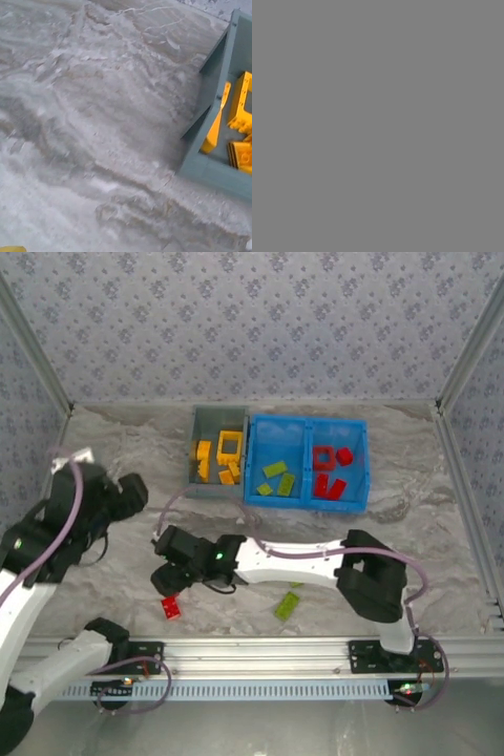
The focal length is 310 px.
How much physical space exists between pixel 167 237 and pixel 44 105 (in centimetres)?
24.8

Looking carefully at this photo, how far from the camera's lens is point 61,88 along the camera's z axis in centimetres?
46.3

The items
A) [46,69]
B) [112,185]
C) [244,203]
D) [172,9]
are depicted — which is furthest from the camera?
[172,9]

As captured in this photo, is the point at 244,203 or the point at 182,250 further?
the point at 244,203

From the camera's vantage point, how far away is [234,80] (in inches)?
21.10

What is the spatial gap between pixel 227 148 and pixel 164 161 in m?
0.11

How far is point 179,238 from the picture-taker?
394mm

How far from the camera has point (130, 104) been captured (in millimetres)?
475

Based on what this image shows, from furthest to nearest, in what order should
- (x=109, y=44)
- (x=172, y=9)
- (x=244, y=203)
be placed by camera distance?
1. (x=172, y=9)
2. (x=109, y=44)
3. (x=244, y=203)

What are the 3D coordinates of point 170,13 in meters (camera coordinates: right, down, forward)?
(0.085, -0.211, 0.589)

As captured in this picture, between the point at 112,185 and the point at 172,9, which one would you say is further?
the point at 172,9

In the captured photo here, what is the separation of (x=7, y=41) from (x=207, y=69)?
12.52 inches

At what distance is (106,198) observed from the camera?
40.0 cm

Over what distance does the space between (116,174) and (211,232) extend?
0.506 feet

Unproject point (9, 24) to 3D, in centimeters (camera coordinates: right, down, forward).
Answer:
(-17.9, -15.5, 49.6)

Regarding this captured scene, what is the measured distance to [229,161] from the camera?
0.46 m

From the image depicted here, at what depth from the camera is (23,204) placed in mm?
376

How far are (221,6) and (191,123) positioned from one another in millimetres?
309

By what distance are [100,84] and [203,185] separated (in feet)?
0.71

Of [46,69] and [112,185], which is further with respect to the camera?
[46,69]

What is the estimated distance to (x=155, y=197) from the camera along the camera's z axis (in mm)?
413

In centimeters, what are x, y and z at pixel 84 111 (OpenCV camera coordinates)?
(-5.9, -2.1, 45.3)

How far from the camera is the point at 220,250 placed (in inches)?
15.61
